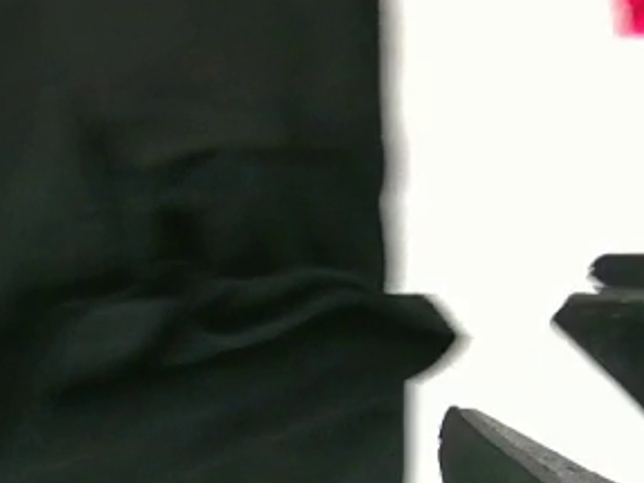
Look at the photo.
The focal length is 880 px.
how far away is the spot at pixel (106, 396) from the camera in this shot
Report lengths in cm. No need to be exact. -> About 27 centimeters
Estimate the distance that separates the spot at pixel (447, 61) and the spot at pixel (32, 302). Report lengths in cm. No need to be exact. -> About 24 centimeters
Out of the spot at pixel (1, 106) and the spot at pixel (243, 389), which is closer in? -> The spot at pixel (1, 106)
